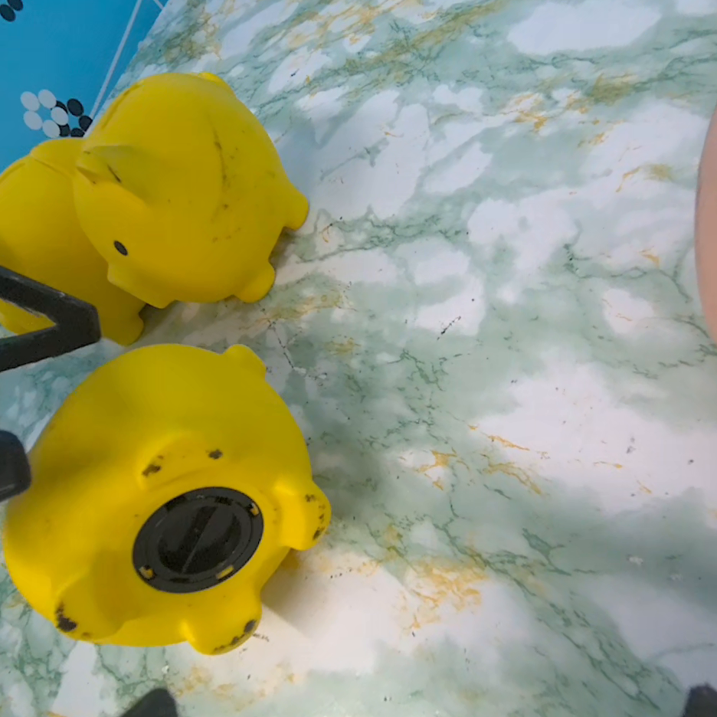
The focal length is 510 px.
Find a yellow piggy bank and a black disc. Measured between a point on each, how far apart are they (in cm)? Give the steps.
Yellow piggy bank: pixel (191, 199), depth: about 25.8 cm
Black disc: pixel (196, 544), depth: about 18.3 cm
Offset in the image plane: about 15.0 cm
Depth offset = 25.8 - 18.3 = 7.5 cm
Straight-line distance = sqrt(offset in the image plane^2 + depth offset^2) = sqrt(15.0^2 + 7.5^2) = 16.8 cm
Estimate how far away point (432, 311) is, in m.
0.253
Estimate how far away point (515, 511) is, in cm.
19.9
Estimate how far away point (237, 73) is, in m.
0.444
